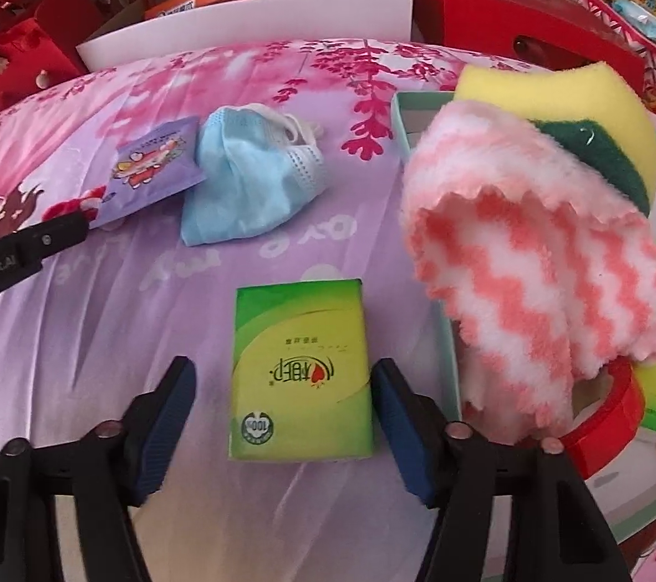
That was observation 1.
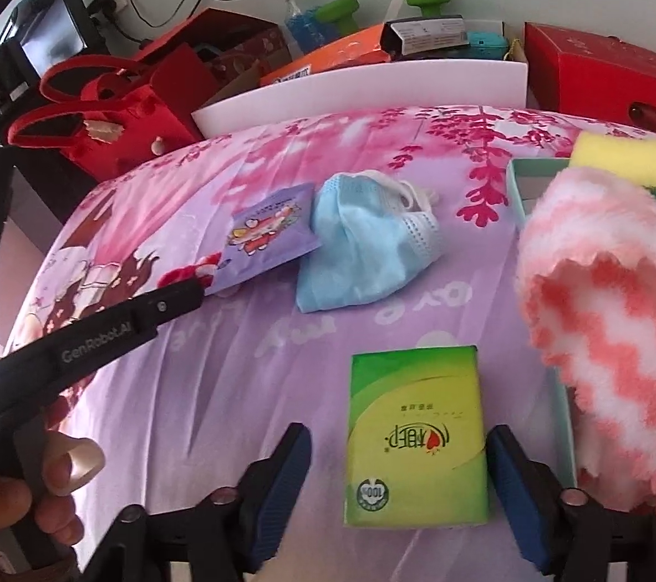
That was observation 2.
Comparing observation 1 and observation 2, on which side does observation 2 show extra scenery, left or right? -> left
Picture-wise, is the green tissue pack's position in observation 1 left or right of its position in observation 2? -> left
